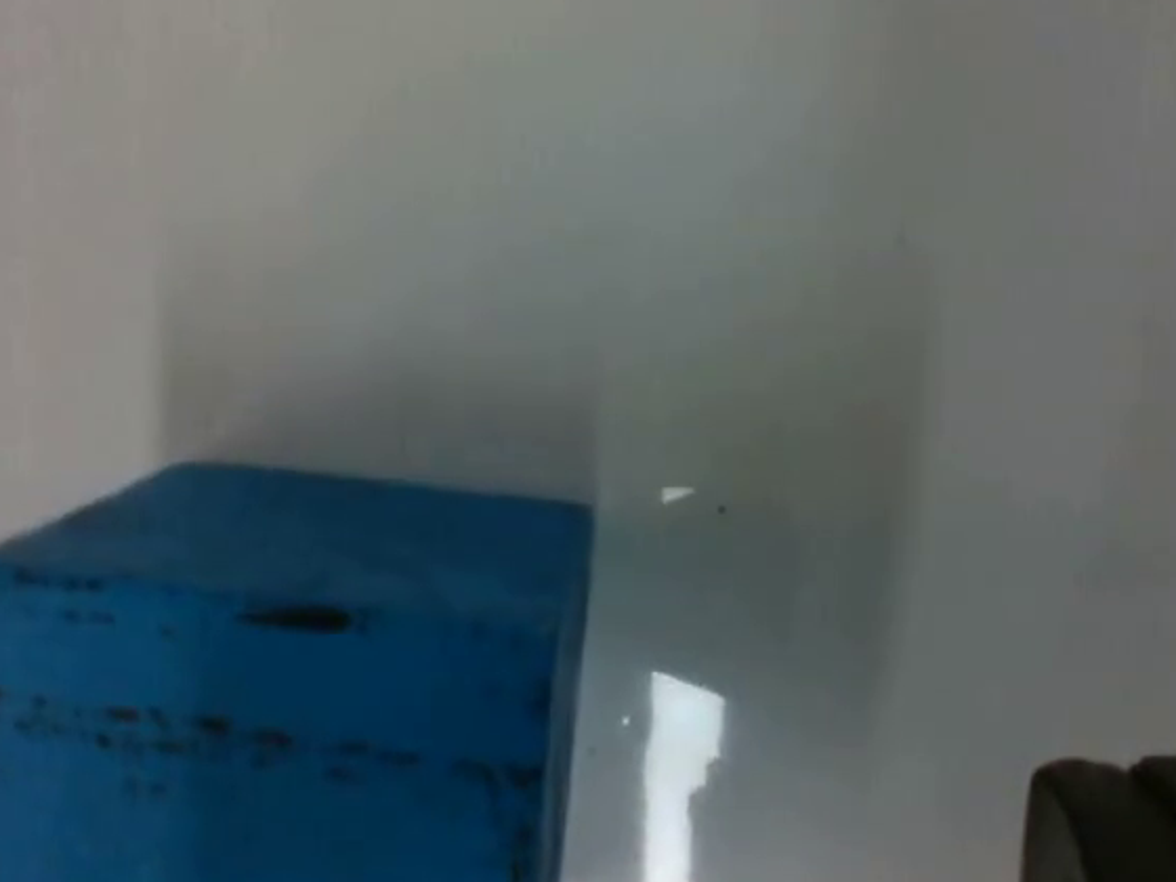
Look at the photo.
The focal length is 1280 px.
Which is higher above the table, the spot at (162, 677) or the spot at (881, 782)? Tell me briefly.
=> It's the spot at (162, 677).
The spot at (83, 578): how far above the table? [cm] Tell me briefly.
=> It's 5.0 cm up.
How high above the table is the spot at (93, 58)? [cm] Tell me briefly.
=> It's 0.0 cm up.
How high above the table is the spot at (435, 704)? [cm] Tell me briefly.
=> Its height is 5.1 cm.
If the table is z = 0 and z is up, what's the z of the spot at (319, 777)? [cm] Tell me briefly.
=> Its height is 5.2 cm.
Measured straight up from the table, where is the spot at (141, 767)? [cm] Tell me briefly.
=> Its height is 5.1 cm.
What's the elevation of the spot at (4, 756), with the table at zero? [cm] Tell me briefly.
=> It's 5.1 cm up.
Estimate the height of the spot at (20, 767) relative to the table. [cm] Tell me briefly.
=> It's 5.1 cm up.
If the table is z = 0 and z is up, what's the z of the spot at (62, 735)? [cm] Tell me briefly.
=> It's 5.1 cm up.
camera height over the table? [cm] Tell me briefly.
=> It's 15.1 cm up.
